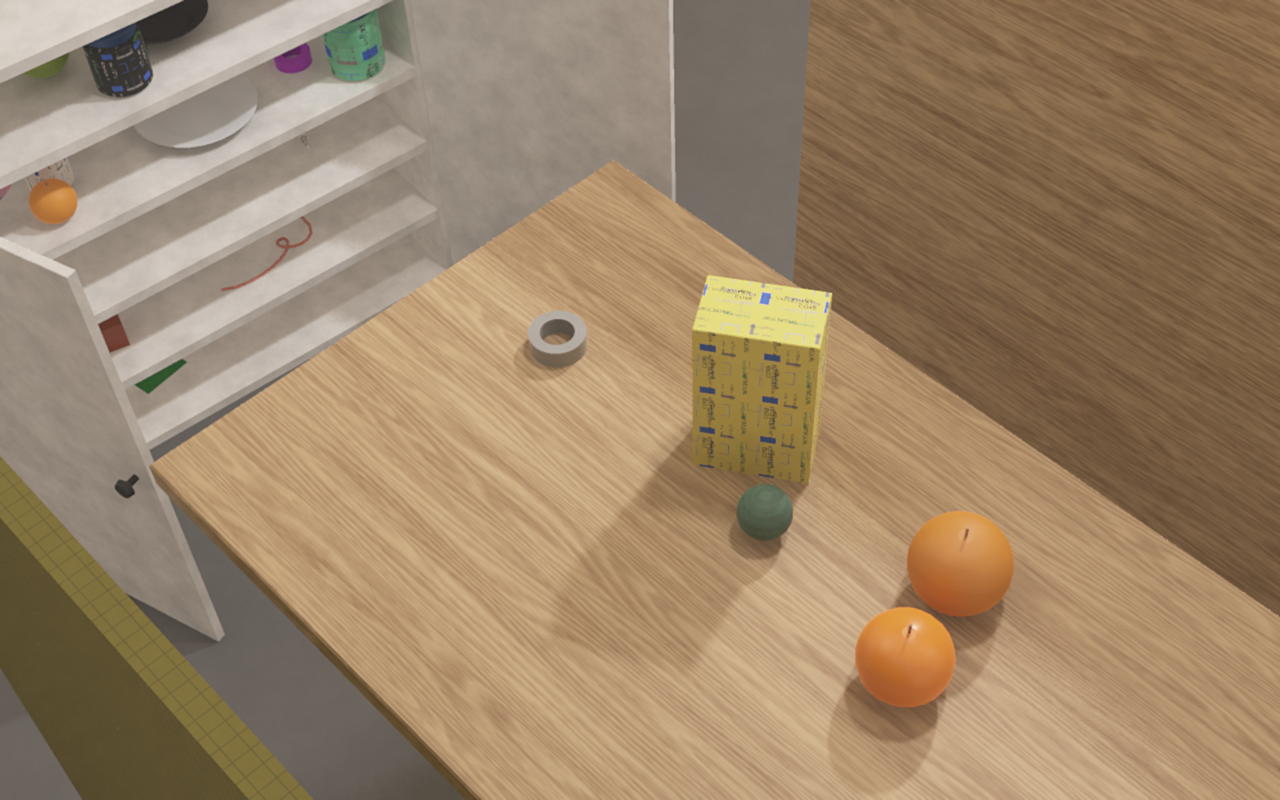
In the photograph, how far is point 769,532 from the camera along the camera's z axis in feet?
4.350

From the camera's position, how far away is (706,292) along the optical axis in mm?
1300

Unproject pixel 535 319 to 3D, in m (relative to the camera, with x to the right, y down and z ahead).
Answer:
(-0.095, -0.073, 1.495)

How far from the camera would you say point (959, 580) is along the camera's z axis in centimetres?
124.9

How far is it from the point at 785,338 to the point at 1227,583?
409mm

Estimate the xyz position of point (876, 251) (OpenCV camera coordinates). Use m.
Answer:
(0.278, -0.175, 1.939)

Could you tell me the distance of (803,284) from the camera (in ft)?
6.864

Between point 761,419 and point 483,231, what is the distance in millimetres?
1498

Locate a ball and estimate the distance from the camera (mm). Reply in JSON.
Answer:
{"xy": [764, 512], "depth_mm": 1320}

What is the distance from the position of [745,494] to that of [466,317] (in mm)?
346

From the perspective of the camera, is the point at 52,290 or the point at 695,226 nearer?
the point at 695,226

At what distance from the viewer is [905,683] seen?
1.205 m

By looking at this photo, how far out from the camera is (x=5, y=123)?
2.235 m

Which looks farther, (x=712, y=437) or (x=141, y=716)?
(x=712, y=437)

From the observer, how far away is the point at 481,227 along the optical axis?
2756 millimetres

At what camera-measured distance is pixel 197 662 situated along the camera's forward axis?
239.2 centimetres

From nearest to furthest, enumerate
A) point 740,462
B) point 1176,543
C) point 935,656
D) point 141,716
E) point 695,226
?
point 141,716 < point 935,656 < point 740,462 < point 695,226 < point 1176,543

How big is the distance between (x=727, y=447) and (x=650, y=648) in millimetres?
189
